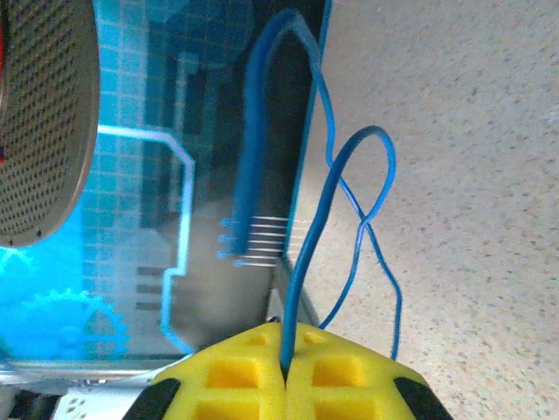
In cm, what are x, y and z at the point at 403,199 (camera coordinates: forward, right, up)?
(30.3, 10.8, 1.2)

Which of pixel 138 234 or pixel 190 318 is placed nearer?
pixel 138 234

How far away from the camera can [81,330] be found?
2.410ft

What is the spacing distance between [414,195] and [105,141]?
566 millimetres

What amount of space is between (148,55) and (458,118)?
547 mm

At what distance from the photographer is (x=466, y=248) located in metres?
0.224

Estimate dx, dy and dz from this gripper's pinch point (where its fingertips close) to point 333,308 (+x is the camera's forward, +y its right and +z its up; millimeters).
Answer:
(337, 65, -85)

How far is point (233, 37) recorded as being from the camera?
2.013 feet

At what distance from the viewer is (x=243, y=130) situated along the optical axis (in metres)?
0.667

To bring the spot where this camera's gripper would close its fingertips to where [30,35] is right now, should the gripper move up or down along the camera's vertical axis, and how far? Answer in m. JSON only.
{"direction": "up", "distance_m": 0.106}

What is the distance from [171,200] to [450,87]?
1.821 ft

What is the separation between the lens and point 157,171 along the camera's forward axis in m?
0.661

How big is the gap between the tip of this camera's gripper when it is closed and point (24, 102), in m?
0.150

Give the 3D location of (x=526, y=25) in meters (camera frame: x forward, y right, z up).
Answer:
(0.196, 0.142, 0.108)

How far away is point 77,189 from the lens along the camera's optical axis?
14.5cm

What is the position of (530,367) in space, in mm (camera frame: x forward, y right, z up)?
(173, 128, -79)

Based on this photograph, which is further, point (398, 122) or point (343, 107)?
point (343, 107)

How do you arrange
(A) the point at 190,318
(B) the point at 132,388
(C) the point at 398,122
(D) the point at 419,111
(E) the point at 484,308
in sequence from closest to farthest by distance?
(E) the point at 484,308 < (D) the point at 419,111 < (C) the point at 398,122 < (B) the point at 132,388 < (A) the point at 190,318

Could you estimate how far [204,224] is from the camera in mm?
711

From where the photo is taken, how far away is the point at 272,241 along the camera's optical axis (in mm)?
753

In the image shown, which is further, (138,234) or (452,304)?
(138,234)

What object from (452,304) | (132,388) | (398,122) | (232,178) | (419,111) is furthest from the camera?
(232,178)

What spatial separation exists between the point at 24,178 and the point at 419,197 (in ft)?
0.864

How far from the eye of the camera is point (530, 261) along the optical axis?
17.9 centimetres

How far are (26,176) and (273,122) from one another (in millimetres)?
549

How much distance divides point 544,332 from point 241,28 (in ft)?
2.051

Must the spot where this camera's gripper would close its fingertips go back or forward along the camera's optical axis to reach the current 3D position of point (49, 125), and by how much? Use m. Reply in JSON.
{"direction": "forward", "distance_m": 0.049}
